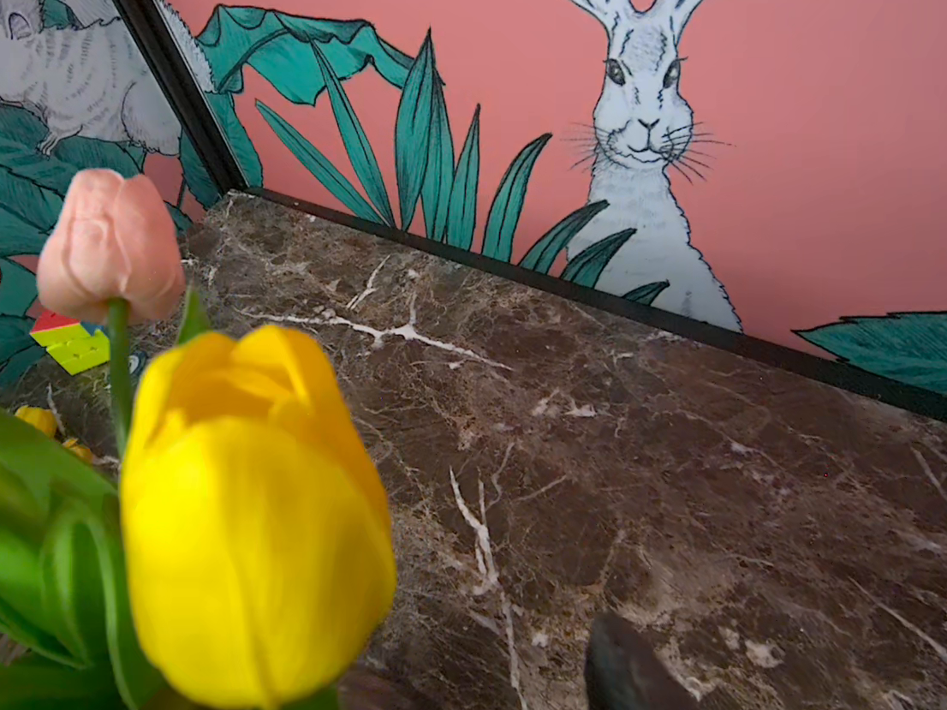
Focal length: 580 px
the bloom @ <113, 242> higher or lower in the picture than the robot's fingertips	Higher.
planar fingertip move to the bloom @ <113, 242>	Left 3.0 inches; up 1.5 inches.
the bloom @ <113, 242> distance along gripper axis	2.9 inches.
